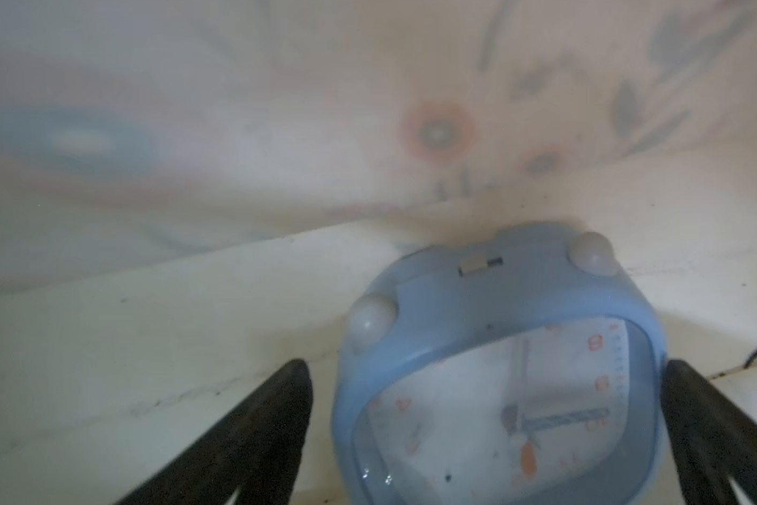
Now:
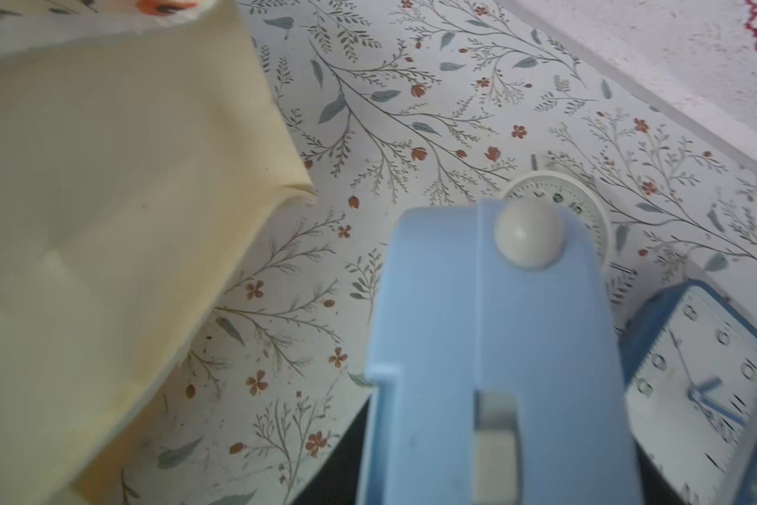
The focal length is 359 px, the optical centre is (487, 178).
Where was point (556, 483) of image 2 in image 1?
moved
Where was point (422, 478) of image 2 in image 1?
moved
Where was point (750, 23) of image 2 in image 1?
out of view
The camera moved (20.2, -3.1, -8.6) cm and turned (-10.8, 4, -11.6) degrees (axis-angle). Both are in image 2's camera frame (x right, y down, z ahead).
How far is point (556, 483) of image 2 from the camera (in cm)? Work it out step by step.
Match in image 1: it moved, so can't triangulate
Estimated depth ≈ 5.6 cm
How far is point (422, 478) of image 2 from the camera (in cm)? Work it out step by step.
Match in image 1: it moved, so can't triangulate
Estimated depth ≈ 5.6 cm
